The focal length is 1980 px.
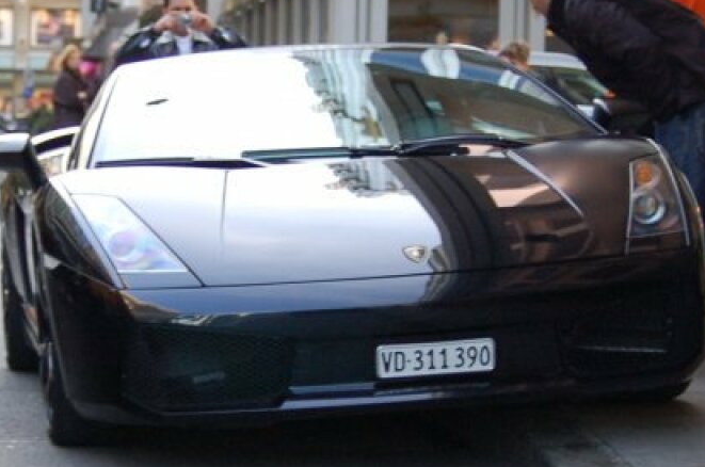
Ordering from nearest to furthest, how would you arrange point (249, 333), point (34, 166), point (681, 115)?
point (249, 333), point (34, 166), point (681, 115)

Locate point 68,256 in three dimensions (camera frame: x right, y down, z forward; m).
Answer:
(-0.86, 0.07, 5.95)

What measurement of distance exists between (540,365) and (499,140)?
1196 mm

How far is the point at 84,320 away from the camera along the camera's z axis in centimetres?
579

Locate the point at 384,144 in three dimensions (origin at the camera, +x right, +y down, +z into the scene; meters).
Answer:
(0.11, -0.30, 6.70)

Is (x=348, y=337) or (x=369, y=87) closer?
(x=348, y=337)

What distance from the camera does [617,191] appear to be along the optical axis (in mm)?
6204

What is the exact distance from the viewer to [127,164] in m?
6.56

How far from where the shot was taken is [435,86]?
23.5 ft

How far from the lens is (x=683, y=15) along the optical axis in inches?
341

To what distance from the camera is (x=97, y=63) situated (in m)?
16.1

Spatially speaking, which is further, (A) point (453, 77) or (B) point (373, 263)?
(A) point (453, 77)

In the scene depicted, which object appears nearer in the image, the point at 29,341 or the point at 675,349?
the point at 675,349

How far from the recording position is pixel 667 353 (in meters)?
6.09

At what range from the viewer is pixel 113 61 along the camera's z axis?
12563mm

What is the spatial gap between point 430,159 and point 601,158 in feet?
1.81

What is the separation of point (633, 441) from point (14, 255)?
2785 millimetres

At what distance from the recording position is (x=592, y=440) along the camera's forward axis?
601cm

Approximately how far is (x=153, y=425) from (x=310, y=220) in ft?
2.52

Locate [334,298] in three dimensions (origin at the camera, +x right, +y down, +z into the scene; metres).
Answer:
(-0.05, 0.18, 5.62)

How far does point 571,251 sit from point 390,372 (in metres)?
0.67

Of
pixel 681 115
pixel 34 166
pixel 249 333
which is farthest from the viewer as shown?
pixel 681 115

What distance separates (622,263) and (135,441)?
5.43ft
